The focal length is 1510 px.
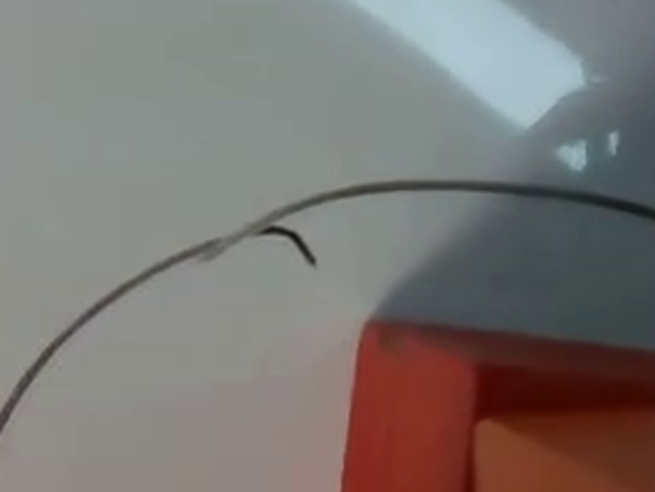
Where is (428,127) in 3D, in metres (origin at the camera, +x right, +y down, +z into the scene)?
(0.012, -0.014, 0.185)

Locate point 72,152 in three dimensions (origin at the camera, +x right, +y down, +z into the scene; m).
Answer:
(-0.030, -0.011, 0.178)

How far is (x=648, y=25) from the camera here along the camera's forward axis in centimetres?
18.9

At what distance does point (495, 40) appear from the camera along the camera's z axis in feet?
0.609

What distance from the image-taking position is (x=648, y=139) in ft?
0.620

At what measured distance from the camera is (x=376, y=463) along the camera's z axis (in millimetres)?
165

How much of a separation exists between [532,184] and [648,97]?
0.060ft

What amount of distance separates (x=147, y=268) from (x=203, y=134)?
0.057 feet

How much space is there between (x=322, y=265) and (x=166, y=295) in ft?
0.063

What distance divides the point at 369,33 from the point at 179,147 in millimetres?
27

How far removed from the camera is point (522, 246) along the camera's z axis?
7.36 inches

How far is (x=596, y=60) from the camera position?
0.616ft

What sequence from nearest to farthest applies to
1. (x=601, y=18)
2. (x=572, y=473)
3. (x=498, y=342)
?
(x=572, y=473)
(x=498, y=342)
(x=601, y=18)

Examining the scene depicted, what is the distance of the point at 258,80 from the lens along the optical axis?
18.1 cm

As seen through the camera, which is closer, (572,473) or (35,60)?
(572,473)

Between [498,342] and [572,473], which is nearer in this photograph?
[572,473]

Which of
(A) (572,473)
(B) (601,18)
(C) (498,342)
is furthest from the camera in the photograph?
(B) (601,18)

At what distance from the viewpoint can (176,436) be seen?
7.11 inches

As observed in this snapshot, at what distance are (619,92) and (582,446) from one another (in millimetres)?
82

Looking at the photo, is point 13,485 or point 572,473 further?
point 13,485

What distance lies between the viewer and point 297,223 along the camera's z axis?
0.182 meters

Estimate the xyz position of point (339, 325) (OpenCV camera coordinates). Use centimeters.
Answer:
(0.1, 1.0, 18.3)

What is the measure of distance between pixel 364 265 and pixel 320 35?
28 millimetres
